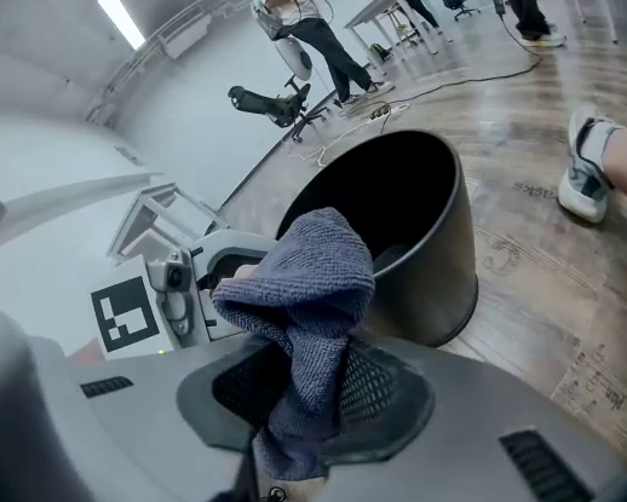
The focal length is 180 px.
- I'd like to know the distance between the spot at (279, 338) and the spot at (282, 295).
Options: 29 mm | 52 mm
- 29 mm
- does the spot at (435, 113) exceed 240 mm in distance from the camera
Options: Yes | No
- Yes
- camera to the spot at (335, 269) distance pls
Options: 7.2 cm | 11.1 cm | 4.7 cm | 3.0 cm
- 7.2 cm
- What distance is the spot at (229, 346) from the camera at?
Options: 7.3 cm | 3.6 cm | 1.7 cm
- 7.3 cm
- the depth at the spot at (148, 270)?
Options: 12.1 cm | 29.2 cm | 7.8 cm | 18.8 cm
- 12.1 cm
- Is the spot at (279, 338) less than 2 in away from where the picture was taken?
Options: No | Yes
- No
